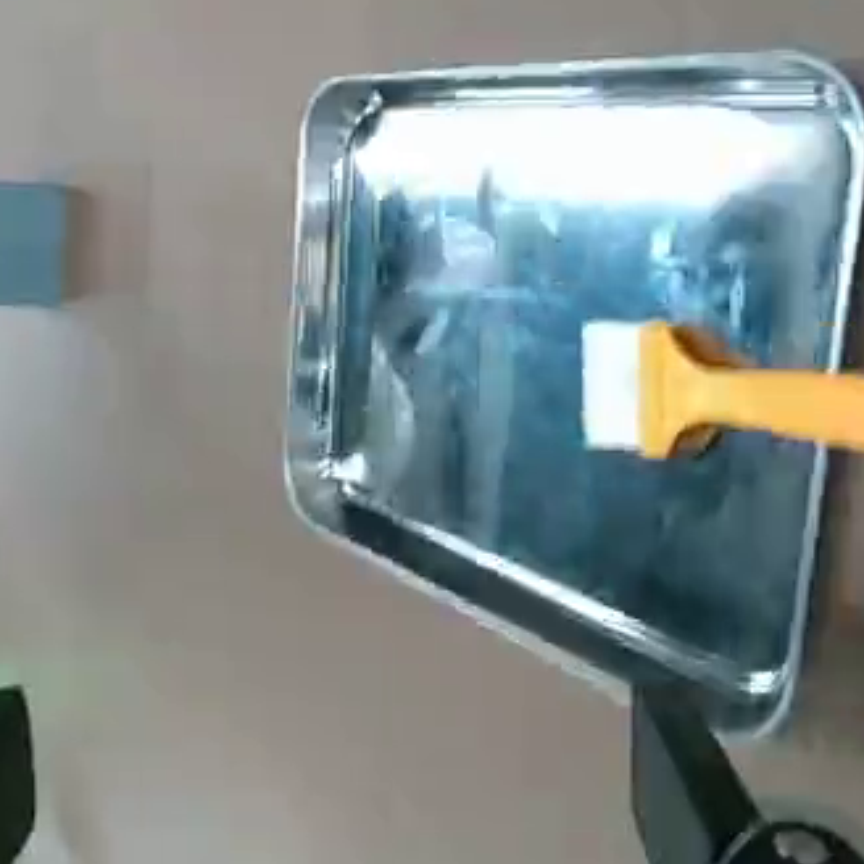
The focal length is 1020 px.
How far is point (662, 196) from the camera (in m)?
0.338
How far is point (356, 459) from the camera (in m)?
0.477
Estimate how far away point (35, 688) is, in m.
0.850
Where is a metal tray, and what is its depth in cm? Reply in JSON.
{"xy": [488, 209], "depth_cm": 40.4}
